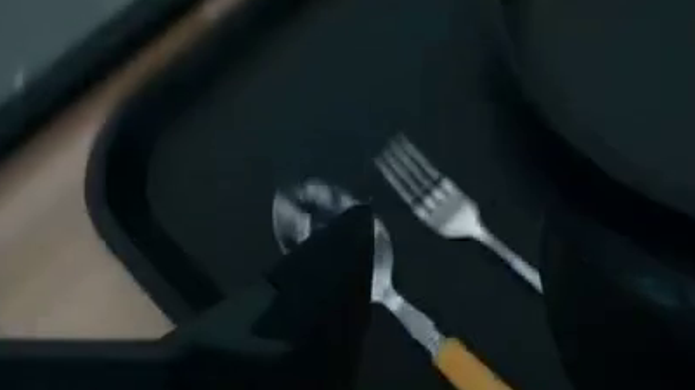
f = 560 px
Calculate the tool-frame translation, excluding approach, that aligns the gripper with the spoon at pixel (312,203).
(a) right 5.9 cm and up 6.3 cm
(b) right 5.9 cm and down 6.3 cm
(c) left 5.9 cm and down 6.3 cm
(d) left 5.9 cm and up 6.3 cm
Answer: (c) left 5.9 cm and down 6.3 cm
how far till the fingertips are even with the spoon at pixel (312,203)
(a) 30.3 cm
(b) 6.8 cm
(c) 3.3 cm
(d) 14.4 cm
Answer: (d) 14.4 cm
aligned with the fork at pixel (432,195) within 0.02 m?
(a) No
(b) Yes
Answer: (a) No
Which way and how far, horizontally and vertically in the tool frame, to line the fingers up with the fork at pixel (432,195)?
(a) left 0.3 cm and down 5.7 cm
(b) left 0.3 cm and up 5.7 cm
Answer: (a) left 0.3 cm and down 5.7 cm
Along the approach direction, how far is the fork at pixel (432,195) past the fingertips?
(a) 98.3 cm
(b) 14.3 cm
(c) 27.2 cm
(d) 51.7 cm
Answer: (b) 14.3 cm
